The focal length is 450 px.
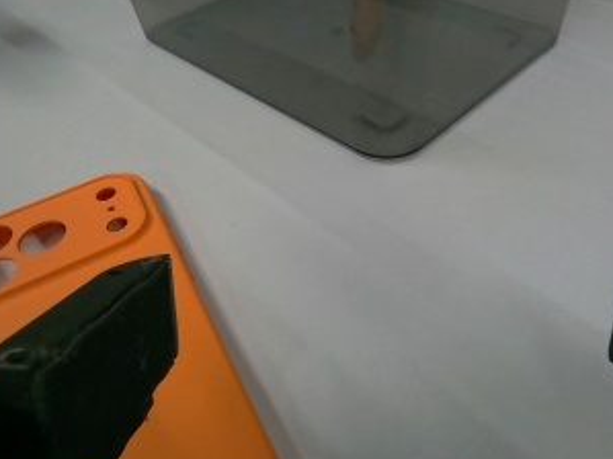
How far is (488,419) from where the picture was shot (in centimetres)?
11.9

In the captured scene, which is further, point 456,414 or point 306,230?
point 306,230

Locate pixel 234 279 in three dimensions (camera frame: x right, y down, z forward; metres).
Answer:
(-0.026, 0.018, 0.164)

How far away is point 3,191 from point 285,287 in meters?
0.149

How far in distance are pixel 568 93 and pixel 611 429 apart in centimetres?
16.7

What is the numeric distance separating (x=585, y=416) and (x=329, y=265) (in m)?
0.092

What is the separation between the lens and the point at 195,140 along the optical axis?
0.735 ft

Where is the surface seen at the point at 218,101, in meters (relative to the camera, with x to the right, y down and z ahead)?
(-0.047, -0.069, 0.245)

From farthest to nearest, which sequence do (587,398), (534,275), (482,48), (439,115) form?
(482,48), (439,115), (534,275), (587,398)

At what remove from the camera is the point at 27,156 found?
0.233 meters

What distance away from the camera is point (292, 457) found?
121mm

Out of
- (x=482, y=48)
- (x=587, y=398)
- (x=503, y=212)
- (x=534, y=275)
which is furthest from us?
(x=482, y=48)

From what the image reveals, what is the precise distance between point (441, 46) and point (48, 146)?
0.220m

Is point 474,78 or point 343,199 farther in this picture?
point 474,78

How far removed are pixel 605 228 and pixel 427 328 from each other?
0.266 feet

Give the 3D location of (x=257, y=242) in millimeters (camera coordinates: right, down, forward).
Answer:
(-19, 5, 175)

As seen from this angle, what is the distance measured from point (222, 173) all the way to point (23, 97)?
153 mm

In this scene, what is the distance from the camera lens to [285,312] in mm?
152

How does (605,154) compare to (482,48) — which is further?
(482,48)

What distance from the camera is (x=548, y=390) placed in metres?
0.122

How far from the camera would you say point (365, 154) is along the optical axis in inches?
7.90

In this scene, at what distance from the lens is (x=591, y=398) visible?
11.8 cm

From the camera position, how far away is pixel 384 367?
0.440 feet
